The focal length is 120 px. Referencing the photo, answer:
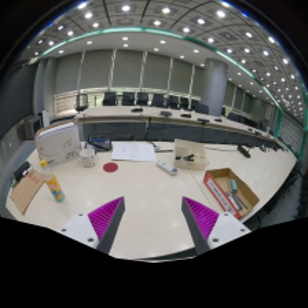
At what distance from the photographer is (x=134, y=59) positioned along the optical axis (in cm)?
395.8

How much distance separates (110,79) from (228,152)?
5077mm

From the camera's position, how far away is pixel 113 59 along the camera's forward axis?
363.5 centimetres

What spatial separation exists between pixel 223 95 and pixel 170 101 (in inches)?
97.01

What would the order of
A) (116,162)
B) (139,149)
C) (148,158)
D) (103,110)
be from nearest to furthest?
(116,162) < (148,158) < (139,149) < (103,110)

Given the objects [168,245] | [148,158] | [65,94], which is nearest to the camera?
[168,245]

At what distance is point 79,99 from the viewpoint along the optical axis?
12.759 feet

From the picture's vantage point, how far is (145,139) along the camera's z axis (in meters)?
2.368

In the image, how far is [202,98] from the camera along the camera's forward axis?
4210 mm

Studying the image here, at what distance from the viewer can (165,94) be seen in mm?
5369

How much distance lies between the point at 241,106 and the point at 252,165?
9.636 meters

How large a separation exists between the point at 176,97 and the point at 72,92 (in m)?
4.906

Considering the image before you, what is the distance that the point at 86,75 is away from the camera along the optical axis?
3.531 m

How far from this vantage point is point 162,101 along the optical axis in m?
5.040

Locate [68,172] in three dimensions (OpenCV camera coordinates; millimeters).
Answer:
(-503, 111, 562)

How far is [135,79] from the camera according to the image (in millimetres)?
4508

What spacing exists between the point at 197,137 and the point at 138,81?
12.896ft

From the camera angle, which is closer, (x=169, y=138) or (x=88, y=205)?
(x=88, y=205)

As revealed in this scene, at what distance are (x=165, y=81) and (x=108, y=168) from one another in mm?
5684

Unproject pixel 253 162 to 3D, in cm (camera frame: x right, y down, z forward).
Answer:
(104.0, 9.8, 92.3)

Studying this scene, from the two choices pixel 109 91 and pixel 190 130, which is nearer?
pixel 190 130

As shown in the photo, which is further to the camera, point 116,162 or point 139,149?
point 139,149

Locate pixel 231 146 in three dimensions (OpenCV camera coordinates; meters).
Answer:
(0.911, -0.084, 1.201)
